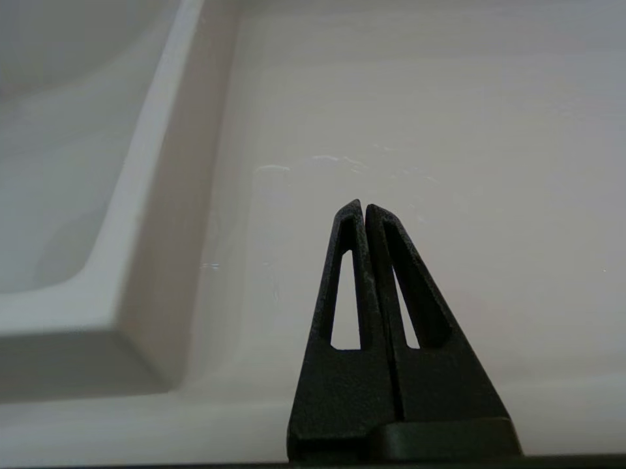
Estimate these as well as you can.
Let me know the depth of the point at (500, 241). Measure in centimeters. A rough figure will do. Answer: 22 cm.
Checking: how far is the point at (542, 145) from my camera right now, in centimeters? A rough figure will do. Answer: 25 cm.
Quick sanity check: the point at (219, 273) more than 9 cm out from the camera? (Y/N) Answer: Y.
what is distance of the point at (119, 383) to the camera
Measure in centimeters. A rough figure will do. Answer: 18 cm.
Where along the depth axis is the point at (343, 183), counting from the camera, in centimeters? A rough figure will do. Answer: 25 cm.
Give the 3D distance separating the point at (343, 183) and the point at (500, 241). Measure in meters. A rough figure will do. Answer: 0.09 m.
